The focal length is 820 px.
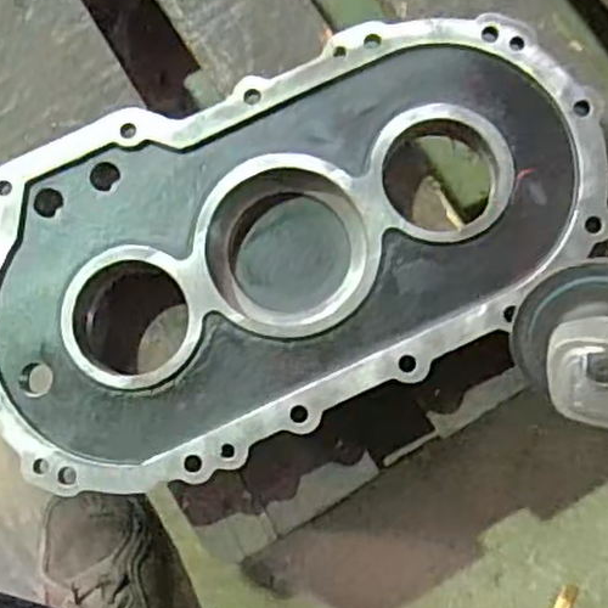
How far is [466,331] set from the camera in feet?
1.62

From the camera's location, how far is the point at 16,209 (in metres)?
0.53

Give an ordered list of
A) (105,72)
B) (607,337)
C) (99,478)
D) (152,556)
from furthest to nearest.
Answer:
(152,556)
(105,72)
(99,478)
(607,337)

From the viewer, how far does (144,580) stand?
2.049ft

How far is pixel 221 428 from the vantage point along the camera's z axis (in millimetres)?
495

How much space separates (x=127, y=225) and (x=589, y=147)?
29.2 cm

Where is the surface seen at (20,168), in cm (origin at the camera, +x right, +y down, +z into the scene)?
(-18.4, -8.8, 52.7)

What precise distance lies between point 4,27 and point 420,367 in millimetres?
381

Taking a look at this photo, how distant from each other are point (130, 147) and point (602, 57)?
0.39 meters

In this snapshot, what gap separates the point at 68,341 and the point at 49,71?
202 mm

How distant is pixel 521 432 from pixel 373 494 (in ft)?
0.42

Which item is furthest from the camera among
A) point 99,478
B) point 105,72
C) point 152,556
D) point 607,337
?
point 152,556

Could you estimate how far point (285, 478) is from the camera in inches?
21.06

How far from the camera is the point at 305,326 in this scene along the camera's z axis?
1.657 feet

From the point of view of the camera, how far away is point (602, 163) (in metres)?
0.50

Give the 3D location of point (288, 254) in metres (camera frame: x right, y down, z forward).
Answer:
(-0.010, -0.032, 0.536)

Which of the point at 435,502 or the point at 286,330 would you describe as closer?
the point at 286,330

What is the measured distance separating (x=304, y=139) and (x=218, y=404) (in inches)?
6.91

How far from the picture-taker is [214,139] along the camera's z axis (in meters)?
0.53

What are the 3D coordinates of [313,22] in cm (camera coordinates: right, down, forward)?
(0.6, -19.3, 56.1)

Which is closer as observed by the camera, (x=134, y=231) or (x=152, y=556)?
(x=134, y=231)

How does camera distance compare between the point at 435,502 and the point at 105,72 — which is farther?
the point at 435,502

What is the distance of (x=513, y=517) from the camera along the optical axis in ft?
2.13
